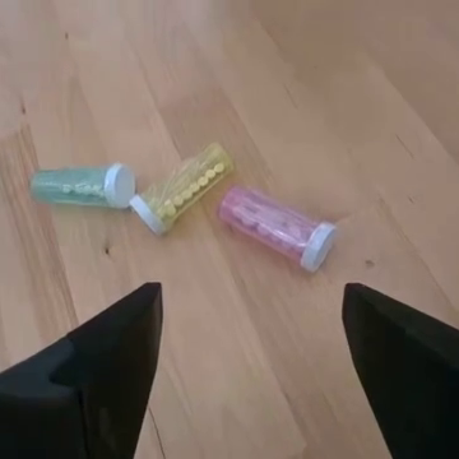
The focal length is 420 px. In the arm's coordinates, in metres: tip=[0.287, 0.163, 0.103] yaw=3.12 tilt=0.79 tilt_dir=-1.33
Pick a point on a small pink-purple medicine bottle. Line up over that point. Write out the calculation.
Small pink-purple medicine bottle: at (288, 231)
Where the gripper would land: (300, 350)
Offset right in the image ≈ -0.001 m
Offset up in the image ≈ 0.058 m
Image right, in the arm's axes = (cos(yaw), sin(yaw)) = (cos(3.12), sin(3.12)) = (-1.000, 0.022)
Image up, in the arm's axes = (-sin(yaw), cos(yaw)) = (-0.022, -1.000)
Move = offset right × image right + offset up × image up = -0.001 × (-1.000, 0.022) + 0.058 × (-0.022, -1.000) = (0.000, -0.058) m
Goal = tip + move = (0.287, 0.163) + (0.000, -0.058) = (0.287, 0.105) m
Length of the move = √(0.000² + (-0.058)²) = 0.058 m
Lined up before moving (within 0.02 m)? 0.058 ≥ 0.02, so no
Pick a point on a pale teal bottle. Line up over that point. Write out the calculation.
Pale teal bottle: at (98, 186)
Where the gripper would land: (300, 350)
Offset right in the image ≈ -0.111 m
Offset up in the image ≈ 0.095 m
Image right, in the arm's axes = (cos(yaw), sin(yaw)) = (cos(3.12), sin(3.12)) = (-1.000, 0.022)
Image up, in the arm's axes = (-sin(yaw), cos(yaw)) = (-0.022, -1.000)
Move = offset right × image right + offset up × image up = -0.111 × (-1.000, 0.022) + 0.095 × (-0.022, -1.000) = (0.109, -0.097) m
Goal = tip + move = (0.287, 0.163) + (0.109, -0.097) = (0.396, 0.066) m
Length of the move = √(0.109² + (-0.097)²) = 0.146 m
Lined up before moving (within 0.02 m)? 0.146 ≥ 0.02, so no
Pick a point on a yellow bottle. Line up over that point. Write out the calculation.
Yellow bottle: at (168, 196)
Where the gripper would land: (300, 350)
Offset right in the image ≈ -0.070 m
Offset up in the image ≈ 0.088 m
Image right, in the arm's axes = (cos(yaw), sin(yaw)) = (cos(3.12), sin(3.12)) = (-1.000, 0.022)
Image up, in the arm's axes = (-sin(yaw), cos(yaw)) = (-0.022, -1.000)
Move = offset right × image right + offset up × image up = -0.070 × (-1.000, 0.022) + 0.088 × (-0.022, -1.000) = (0.068, -0.090) m
Goal = tip + move = (0.287, 0.163) + (0.068, -0.090) = (0.355, 0.073) m
Length of the move = √(0.068² + (-0.090)²) = 0.113 m
Lined up before moving (within 0.02 m)? 0.113 ≥ 0.02, so no
